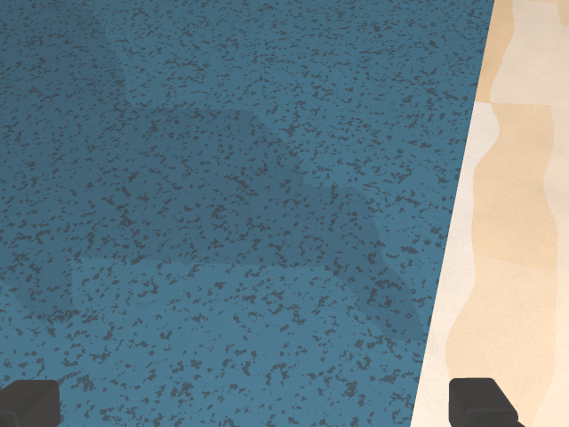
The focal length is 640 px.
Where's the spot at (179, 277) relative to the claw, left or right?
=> left
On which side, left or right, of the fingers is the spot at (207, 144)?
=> left
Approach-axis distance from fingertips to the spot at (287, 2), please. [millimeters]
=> 188 mm
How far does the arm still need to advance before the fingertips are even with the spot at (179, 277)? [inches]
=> 2.5 in
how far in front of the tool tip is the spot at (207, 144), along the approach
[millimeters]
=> 111 mm
